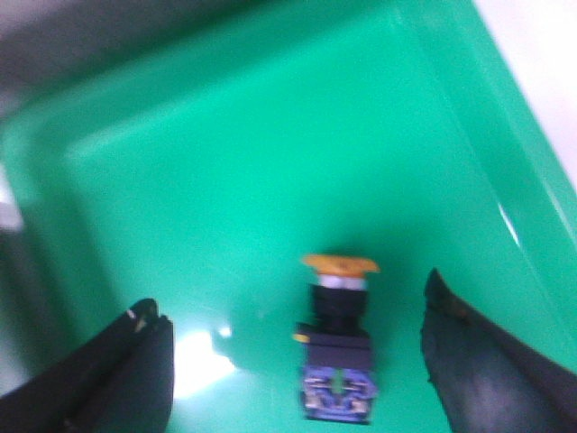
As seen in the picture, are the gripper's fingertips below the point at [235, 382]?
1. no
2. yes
1

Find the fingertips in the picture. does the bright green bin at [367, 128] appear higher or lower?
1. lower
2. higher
2

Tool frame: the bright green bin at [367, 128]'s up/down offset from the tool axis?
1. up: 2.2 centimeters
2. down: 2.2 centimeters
1

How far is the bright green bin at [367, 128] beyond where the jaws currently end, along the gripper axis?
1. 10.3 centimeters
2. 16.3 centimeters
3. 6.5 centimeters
2

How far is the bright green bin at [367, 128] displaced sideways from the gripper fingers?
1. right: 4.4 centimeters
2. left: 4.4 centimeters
1

